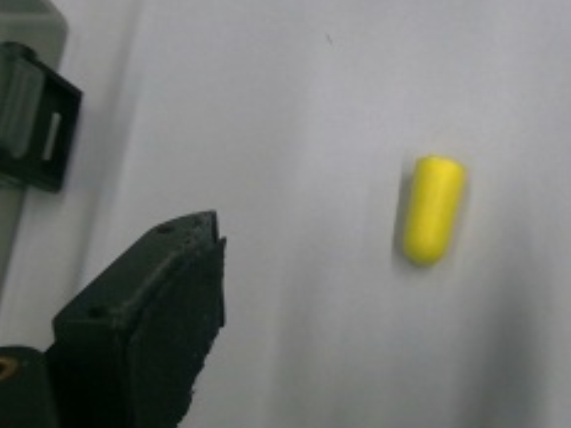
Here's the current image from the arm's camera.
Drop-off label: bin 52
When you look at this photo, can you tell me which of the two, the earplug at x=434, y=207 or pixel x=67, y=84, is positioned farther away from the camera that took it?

Pixel x=67, y=84.

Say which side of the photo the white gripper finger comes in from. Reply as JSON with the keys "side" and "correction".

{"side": "lower left", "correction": "The gripper finger is black, not white."}

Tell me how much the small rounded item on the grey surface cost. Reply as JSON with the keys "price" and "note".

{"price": null, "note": "The price can't be told from the photo."}

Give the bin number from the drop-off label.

Bin 52

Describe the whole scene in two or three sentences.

A small yellow cylinder with a rounded end, which looks like a foam earplug, lies on a plain light grey surface. A black gripper finger with a rough edge reaches in from the lower left. Another black part, like a latch or clip, is at the upper left next to a grey edge.

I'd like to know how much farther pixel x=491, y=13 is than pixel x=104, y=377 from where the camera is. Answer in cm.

7.5 cm.

